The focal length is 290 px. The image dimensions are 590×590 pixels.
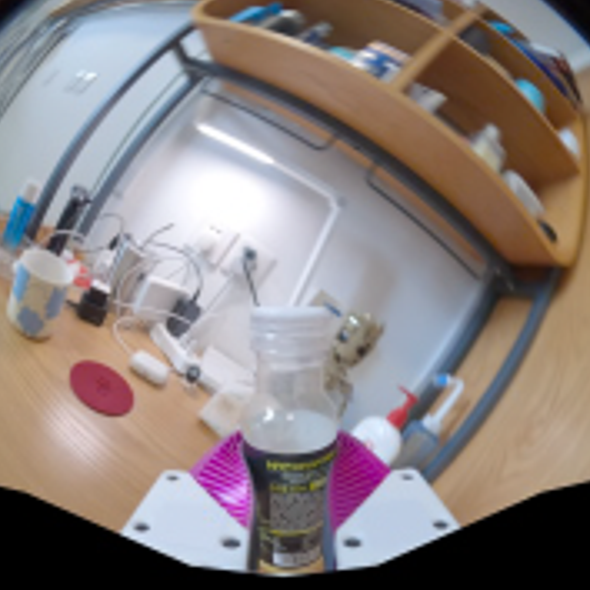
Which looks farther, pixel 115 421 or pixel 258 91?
pixel 258 91

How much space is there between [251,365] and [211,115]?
0.588 m

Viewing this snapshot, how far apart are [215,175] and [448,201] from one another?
476 millimetres

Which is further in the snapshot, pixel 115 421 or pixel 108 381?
pixel 108 381

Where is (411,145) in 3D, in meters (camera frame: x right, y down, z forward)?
(0.186, -0.241, 0.392)

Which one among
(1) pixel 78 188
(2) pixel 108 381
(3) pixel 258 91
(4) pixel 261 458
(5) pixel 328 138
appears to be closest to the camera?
(4) pixel 261 458

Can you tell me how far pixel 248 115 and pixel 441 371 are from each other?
2.368ft

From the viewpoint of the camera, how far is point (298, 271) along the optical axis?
23.29 inches

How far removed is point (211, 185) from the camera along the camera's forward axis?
0.581m

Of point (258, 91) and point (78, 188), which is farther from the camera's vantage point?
point (258, 91)

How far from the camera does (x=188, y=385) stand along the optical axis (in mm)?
416

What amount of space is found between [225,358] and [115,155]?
0.566 metres

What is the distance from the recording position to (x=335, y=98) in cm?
39.7

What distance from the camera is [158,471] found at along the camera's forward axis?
228mm

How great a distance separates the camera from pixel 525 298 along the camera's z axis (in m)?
0.453

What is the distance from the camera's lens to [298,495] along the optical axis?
0.322 ft

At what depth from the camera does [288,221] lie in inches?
23.12

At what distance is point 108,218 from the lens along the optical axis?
571 millimetres

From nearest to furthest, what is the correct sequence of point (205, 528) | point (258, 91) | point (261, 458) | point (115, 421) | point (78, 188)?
point (205, 528) → point (261, 458) → point (115, 421) → point (78, 188) → point (258, 91)

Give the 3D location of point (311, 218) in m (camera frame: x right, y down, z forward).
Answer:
(0.035, -0.159, 0.588)

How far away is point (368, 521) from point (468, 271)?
66.4 centimetres

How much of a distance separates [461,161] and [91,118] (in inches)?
24.90

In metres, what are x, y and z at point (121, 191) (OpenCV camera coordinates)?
(-0.409, -0.253, 0.573)
